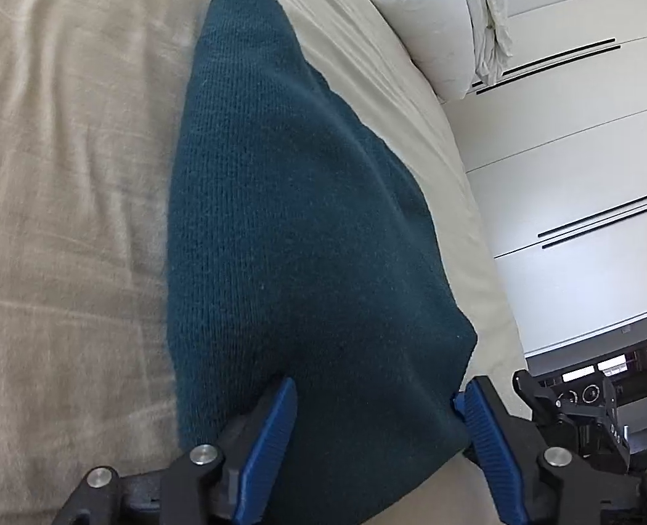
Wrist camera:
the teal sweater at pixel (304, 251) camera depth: 12.9 cm.
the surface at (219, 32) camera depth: 14.1 cm.
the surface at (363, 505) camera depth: 13.3 cm.
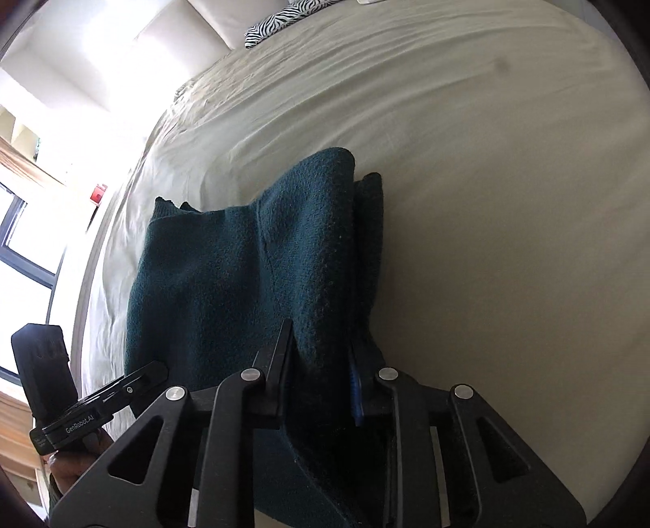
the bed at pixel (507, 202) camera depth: 16.6 cm.
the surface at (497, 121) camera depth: 19.0 cm.
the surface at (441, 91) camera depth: 24.0 cm.
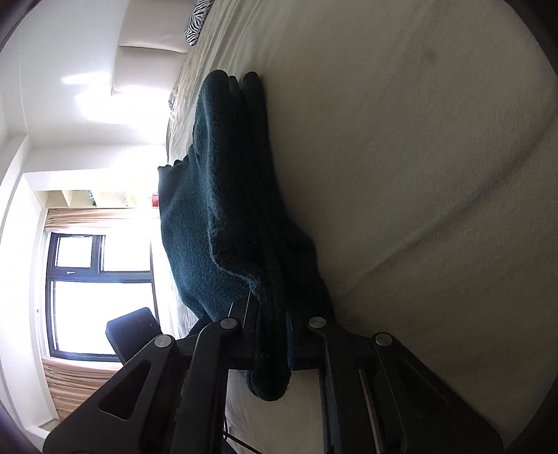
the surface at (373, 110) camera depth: 9.4 cm.
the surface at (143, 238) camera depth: 233.8 cm.
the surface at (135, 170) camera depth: 184.0 cm.
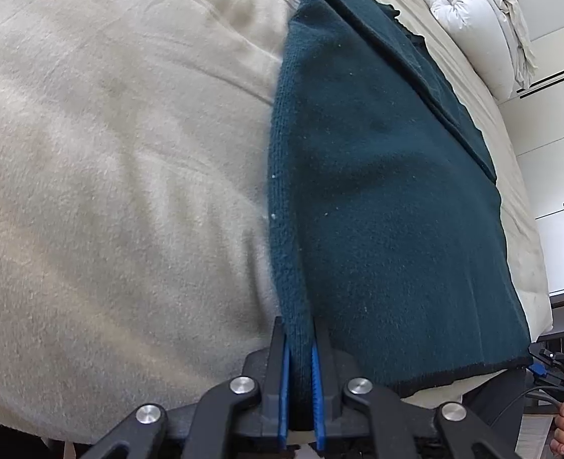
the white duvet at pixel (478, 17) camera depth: 83.7 cm.
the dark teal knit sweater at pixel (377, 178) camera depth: 18.6 cm.
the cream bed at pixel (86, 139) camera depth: 8.8 cm.
